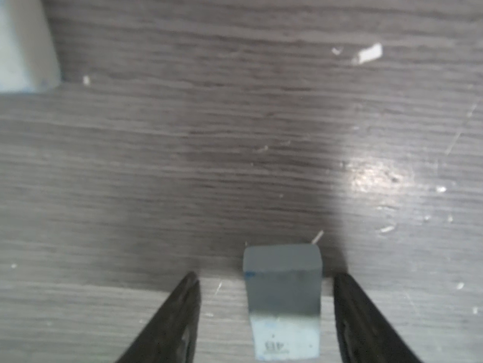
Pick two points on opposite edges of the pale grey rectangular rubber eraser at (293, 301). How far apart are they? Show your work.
Actual size: about 2.3 cm
Edges: (248, 303), (320, 301)
Size in pixels = sqrt((320 - 248)^2 + (303 - 301)^2) = 72 px
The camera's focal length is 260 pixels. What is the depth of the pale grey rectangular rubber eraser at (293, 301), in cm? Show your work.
Distance from the camera = focal length * actual size / size in pixels = 260 * 2.3 / 72 = 8.3 cm
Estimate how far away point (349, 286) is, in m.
0.085
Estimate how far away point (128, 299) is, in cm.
9.6
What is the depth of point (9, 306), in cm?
9.7
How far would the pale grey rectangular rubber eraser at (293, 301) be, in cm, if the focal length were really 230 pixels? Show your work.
Distance from the camera = focal length * actual size / size in pixels = 230 * 2.3 / 72 = 7.3 cm
